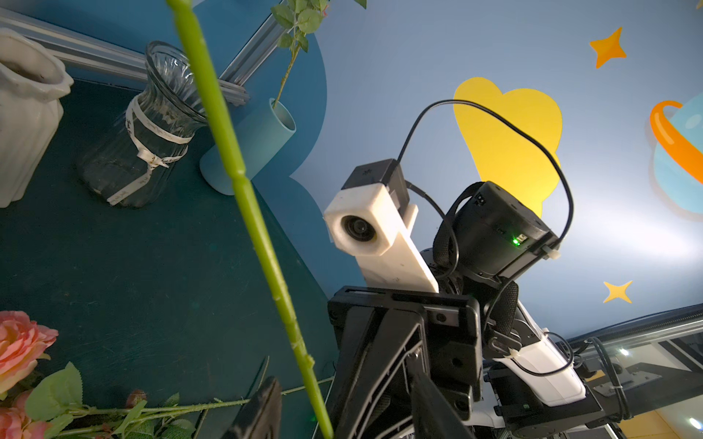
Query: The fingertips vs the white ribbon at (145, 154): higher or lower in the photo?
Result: lower
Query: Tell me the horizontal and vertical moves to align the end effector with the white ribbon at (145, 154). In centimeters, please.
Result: left by 24.5, then up by 3.9
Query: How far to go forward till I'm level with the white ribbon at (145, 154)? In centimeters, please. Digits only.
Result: 24.9
